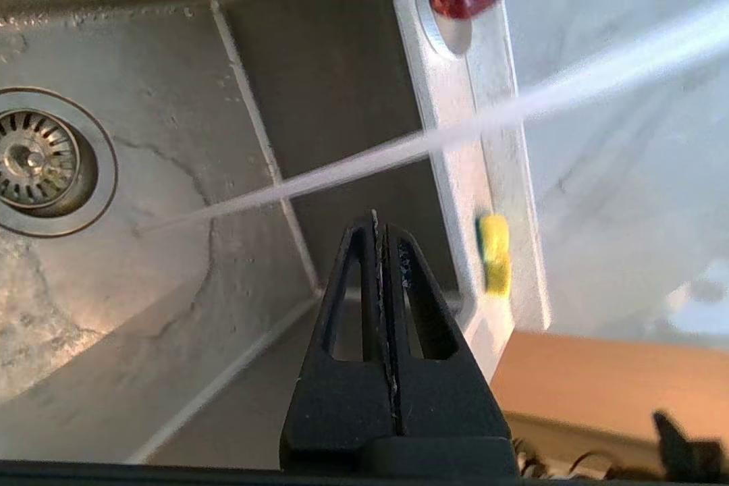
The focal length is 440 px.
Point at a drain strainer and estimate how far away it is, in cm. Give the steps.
Position in the image: (32, 157)
Opposite edges: (11, 228), (55, 95)
Size in the image = sqrt((55 - 11)^2 + (228 - 95)^2) = 140 px
True size ≈ 11.6 cm
Depth = focal length * true size / size in the image = 440 * 11.6 / 140 = 36.5 cm
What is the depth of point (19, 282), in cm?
33.2
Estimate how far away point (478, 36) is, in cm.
47.5
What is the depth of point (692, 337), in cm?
51.1
